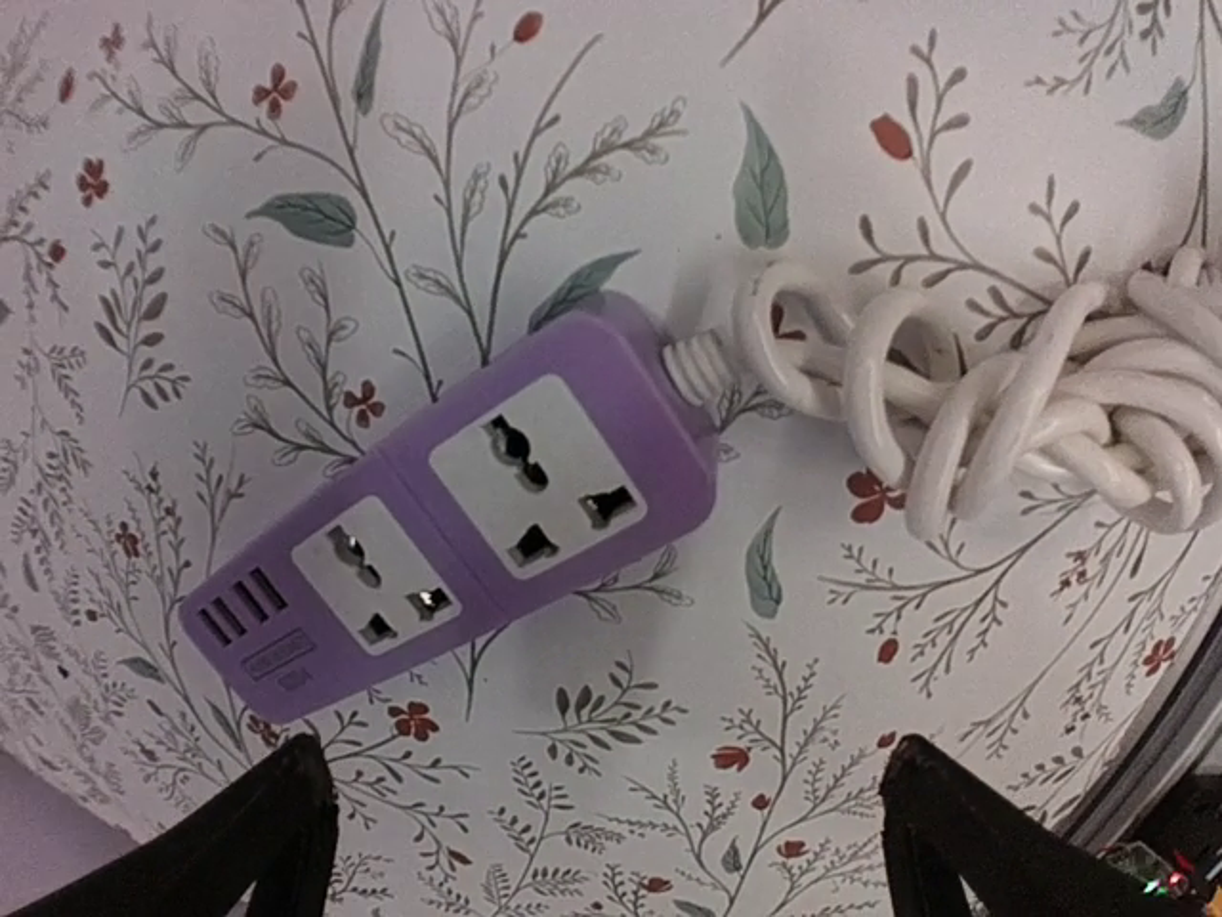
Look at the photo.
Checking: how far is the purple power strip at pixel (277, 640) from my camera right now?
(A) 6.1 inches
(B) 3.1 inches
(A) 6.1 inches

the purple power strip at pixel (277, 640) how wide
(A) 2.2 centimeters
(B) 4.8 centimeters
(B) 4.8 centimeters

